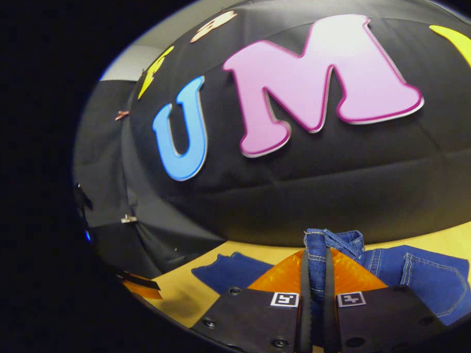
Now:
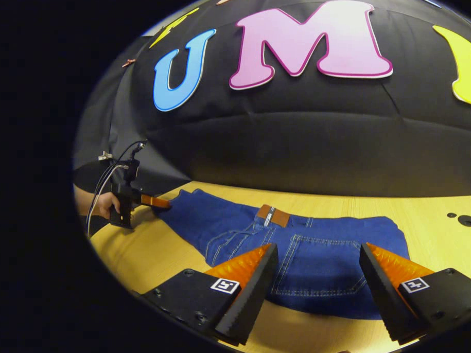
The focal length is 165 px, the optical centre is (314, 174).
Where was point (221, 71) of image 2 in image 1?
[228, 132]
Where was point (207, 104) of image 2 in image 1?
[224, 174]
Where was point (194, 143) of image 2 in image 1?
[219, 213]
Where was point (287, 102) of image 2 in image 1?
[316, 162]
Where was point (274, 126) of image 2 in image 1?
[308, 191]
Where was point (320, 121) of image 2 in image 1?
[360, 178]
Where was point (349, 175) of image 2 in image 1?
[399, 224]
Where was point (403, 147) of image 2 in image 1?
[447, 182]
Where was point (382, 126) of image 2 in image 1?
[425, 167]
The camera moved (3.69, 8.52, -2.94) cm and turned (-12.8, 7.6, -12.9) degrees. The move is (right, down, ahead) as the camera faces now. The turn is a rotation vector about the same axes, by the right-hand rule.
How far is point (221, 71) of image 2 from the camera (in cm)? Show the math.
Match in image 1: (228, 132)
Lens distortion: too large to triangulate
Estimated depth ~ 30.7 cm
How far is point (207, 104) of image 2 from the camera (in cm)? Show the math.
Match in image 1: (224, 174)
Lens distortion: too large to triangulate
Estimated depth ~ 36.5 cm
